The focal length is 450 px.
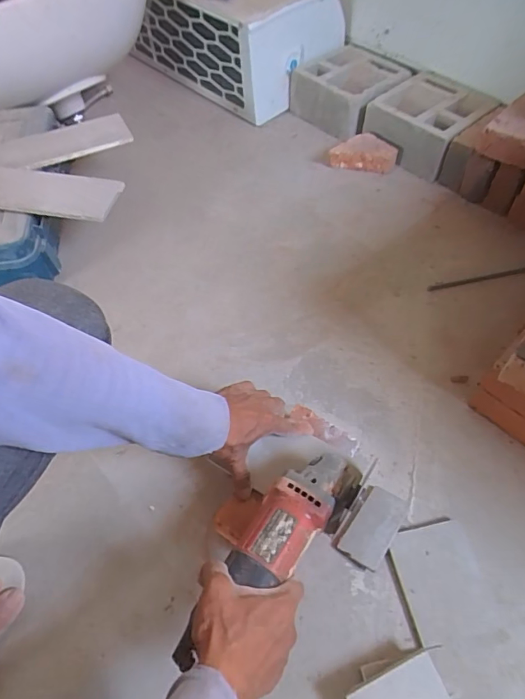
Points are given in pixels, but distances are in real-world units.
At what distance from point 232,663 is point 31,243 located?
26.11 inches

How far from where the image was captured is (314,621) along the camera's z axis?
0.50 meters

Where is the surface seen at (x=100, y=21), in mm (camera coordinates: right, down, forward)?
(-282, -571, 775)

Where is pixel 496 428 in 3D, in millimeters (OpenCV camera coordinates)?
(326, 110, 621)

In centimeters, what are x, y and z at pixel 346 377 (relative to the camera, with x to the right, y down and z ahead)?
(12.9, 4.2, 67.9)

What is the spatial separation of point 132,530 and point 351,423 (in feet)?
1.06

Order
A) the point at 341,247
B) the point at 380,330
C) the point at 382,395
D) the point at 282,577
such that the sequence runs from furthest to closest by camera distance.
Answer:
the point at 341,247, the point at 380,330, the point at 382,395, the point at 282,577

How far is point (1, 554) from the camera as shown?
21.25 inches

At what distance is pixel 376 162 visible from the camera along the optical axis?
946mm

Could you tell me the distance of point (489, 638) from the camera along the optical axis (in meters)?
0.48

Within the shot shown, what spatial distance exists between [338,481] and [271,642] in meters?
0.17

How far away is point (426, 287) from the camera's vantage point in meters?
0.77

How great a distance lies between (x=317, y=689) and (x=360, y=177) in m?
0.89

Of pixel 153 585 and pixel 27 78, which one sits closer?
pixel 153 585

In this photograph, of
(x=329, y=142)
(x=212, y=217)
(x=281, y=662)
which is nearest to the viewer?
(x=281, y=662)

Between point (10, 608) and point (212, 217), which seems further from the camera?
point (212, 217)

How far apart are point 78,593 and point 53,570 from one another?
1.72 inches

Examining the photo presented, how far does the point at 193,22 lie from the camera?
0.97m

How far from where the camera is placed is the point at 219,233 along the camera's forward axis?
884mm

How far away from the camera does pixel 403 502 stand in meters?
0.55

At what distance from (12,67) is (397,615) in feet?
3.60

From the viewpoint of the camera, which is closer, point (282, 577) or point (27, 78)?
point (282, 577)

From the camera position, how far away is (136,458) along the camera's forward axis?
0.61 metres
